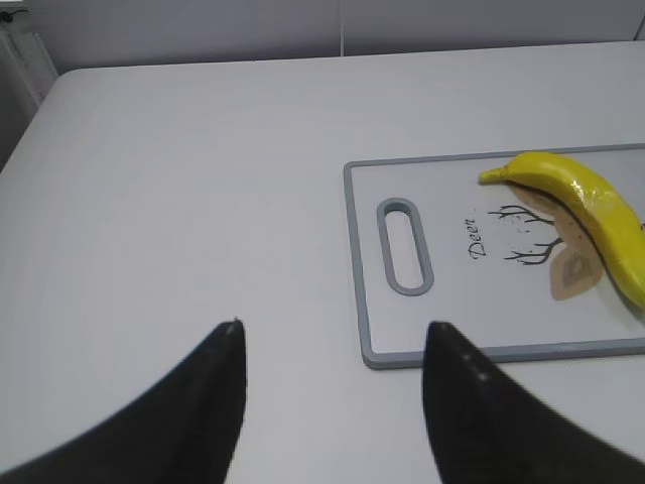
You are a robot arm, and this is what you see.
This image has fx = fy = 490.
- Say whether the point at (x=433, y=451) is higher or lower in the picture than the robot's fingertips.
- lower
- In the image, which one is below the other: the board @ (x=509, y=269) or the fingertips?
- the fingertips
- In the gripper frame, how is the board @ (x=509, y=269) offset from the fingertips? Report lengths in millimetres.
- 154 mm right, then 110 mm down, then 287 mm forward
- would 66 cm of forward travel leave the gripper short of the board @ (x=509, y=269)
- no
